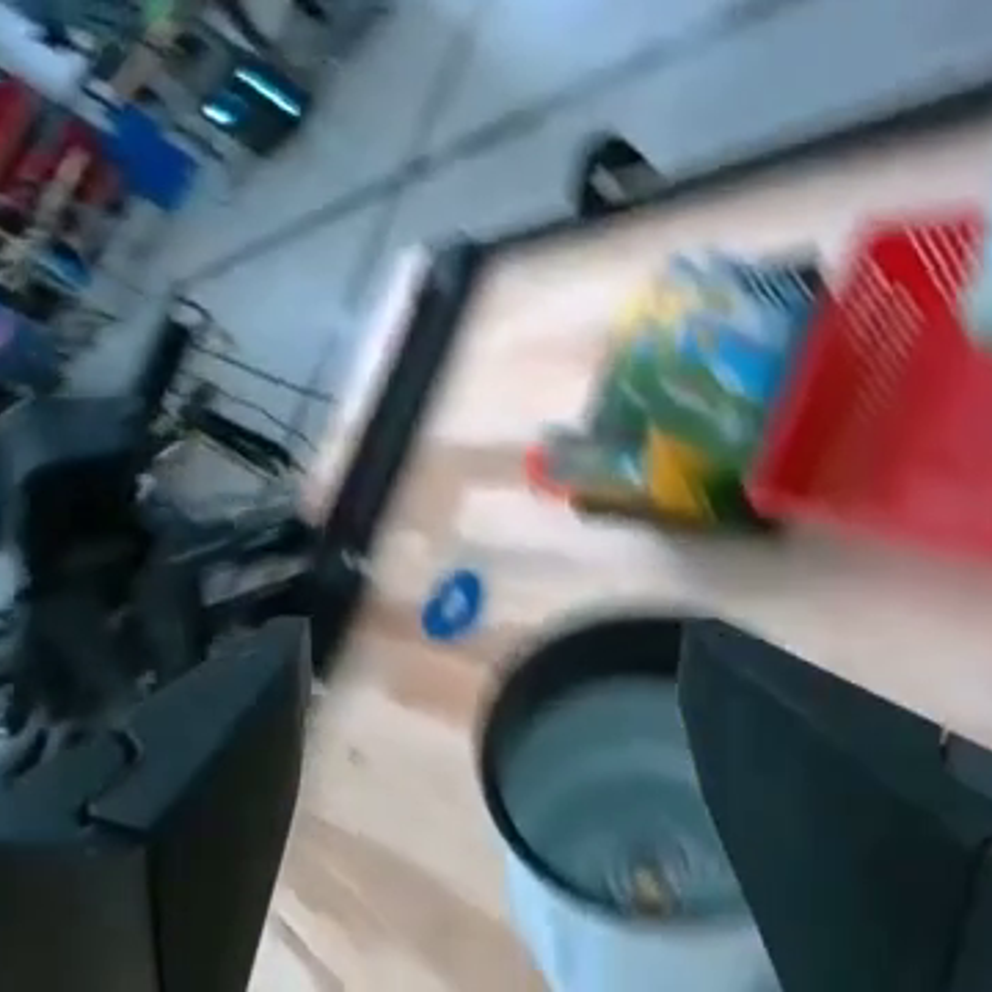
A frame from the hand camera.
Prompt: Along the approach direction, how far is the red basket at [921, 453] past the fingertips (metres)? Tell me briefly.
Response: Approx. 0.308 meters.

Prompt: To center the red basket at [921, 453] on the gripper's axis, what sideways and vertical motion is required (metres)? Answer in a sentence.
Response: You'd move 0.231 meters right and 0.072 meters down.

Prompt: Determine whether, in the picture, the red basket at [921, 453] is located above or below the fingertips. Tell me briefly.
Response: The red basket at [921, 453] appears above the fingertips in the picture.

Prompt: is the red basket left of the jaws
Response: no

